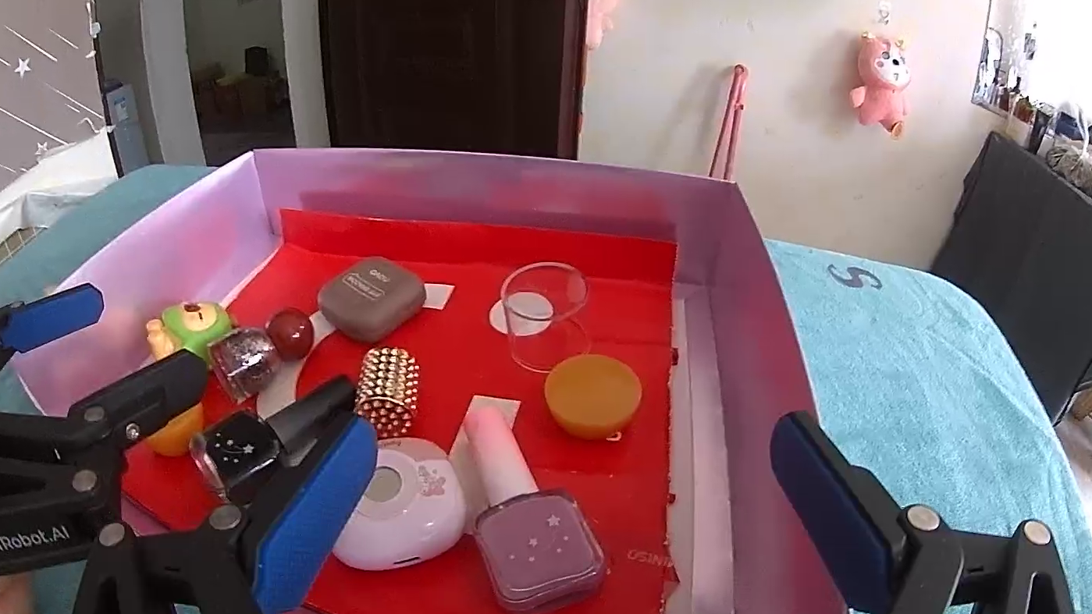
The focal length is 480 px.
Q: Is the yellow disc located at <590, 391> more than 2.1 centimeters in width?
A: yes
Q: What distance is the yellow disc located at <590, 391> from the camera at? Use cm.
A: roughly 18 centimeters
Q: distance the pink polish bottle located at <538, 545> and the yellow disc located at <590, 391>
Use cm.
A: roughly 7 centimeters
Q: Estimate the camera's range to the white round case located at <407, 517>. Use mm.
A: roughly 123 millimeters
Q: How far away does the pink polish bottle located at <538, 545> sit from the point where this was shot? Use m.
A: roughly 0.12 meters
